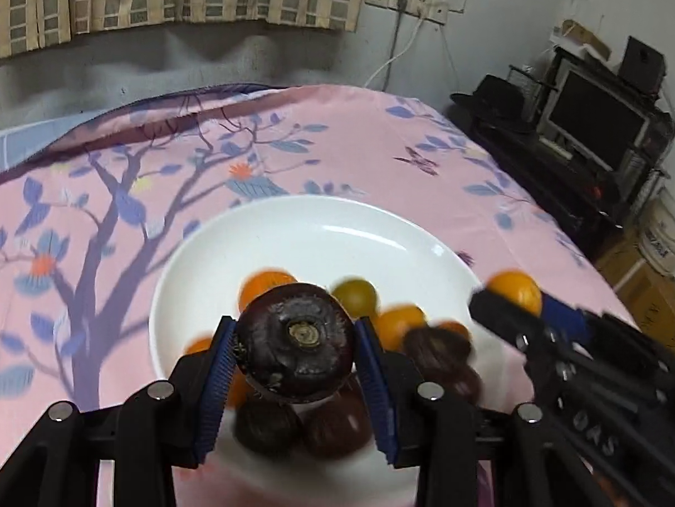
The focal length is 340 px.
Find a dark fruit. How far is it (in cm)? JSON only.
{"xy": [294, 351], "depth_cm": 10.8}
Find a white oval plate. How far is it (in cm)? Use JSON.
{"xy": [325, 240], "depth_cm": 30.5}
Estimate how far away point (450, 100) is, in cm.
117.3
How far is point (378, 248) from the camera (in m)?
0.308
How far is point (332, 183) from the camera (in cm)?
39.1
